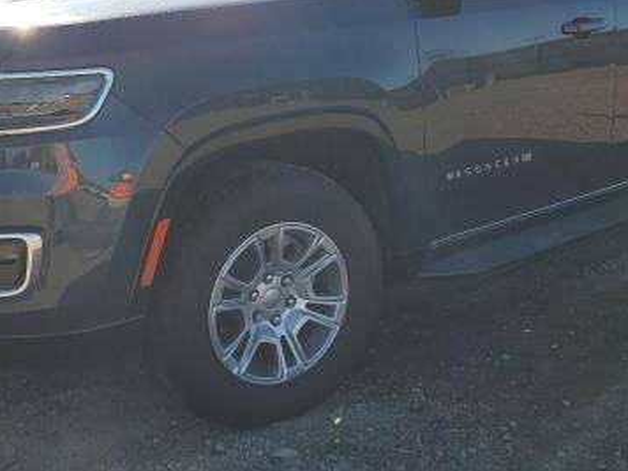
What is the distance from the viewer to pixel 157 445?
3174mm

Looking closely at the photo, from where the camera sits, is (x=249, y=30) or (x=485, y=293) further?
(x=485, y=293)

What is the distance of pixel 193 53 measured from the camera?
9.09 feet

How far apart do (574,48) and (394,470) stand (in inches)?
75.7

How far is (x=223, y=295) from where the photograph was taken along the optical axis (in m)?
3.06

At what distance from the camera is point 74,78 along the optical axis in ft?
8.45

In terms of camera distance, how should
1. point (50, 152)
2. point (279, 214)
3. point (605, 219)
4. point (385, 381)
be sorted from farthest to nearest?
point (605, 219)
point (385, 381)
point (279, 214)
point (50, 152)

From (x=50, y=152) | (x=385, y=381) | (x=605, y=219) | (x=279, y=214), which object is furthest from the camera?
(x=605, y=219)

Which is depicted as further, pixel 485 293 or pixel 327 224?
pixel 485 293

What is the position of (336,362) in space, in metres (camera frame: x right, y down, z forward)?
(0.08, 0.45, 3.35)

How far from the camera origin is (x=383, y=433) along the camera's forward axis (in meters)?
3.24

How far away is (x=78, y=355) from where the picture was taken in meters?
2.80

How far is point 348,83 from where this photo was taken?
10.1ft

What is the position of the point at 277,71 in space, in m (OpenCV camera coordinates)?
(-0.11, -0.52, 2.92)

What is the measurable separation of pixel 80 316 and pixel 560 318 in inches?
92.5

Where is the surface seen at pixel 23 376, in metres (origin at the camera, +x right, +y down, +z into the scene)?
(-1.14, 0.55, 3.66)

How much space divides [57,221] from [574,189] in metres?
2.41

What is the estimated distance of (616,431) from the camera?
129 inches

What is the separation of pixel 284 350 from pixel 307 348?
0.33 feet

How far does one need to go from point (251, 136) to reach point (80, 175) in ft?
1.91

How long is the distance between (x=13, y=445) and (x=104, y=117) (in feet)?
4.17

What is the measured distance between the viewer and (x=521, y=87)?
366 centimetres

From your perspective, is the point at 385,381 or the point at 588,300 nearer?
the point at 385,381
